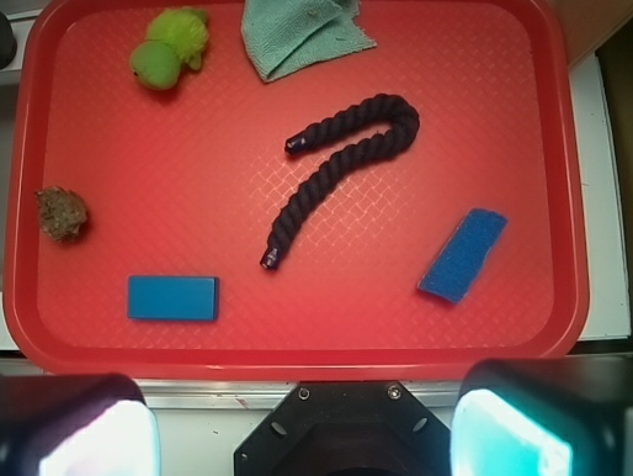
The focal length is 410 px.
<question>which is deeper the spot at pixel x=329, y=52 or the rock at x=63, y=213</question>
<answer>spot at pixel x=329, y=52</answer>
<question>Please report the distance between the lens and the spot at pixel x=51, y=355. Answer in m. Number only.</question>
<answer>0.279</answer>
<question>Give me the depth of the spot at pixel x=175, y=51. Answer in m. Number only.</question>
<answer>0.311</answer>
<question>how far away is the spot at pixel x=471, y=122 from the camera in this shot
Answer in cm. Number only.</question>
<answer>32.1</answer>
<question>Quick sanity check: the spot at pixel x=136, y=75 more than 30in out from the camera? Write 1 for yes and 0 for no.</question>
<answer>0</answer>
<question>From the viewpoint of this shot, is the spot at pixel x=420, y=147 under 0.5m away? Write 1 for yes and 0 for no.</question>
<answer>1</answer>
